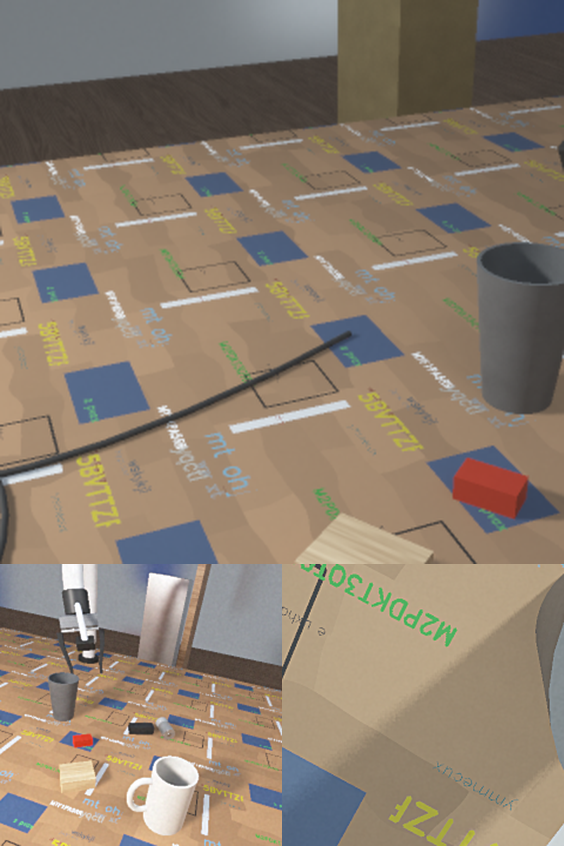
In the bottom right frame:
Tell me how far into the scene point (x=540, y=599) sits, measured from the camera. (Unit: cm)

around 19.0 cm

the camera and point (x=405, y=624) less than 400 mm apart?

yep

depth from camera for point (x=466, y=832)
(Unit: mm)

around 216 mm

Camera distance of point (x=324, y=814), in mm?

around 221 mm

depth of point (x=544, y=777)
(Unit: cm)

around 20.6 cm

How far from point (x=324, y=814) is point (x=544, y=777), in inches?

around 4.1 in

